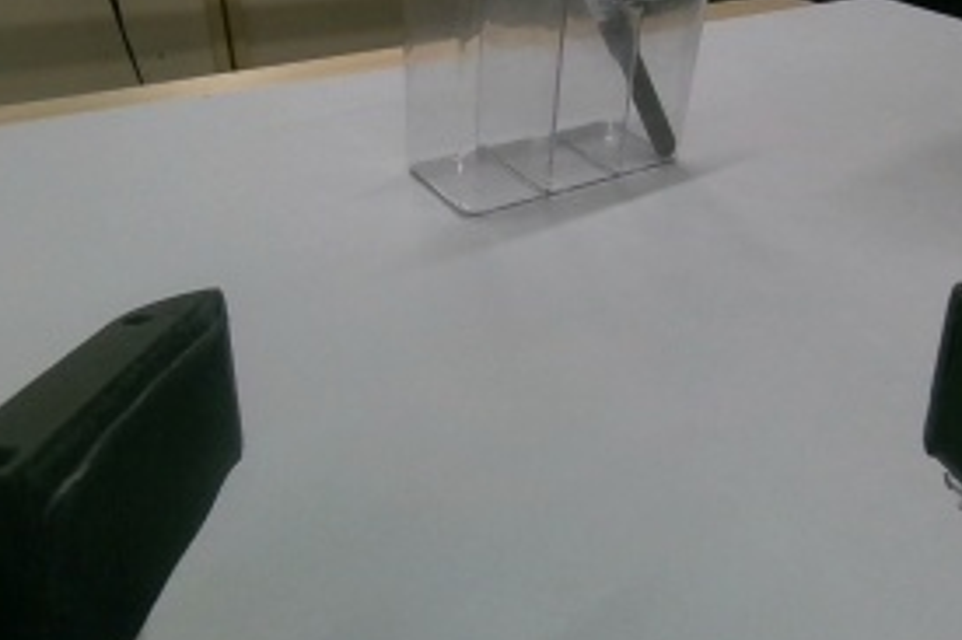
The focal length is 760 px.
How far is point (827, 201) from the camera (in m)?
0.356
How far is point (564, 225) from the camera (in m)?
0.326
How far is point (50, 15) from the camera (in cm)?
125.8
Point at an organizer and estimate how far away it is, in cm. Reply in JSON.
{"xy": [550, 61], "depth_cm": 30.6}
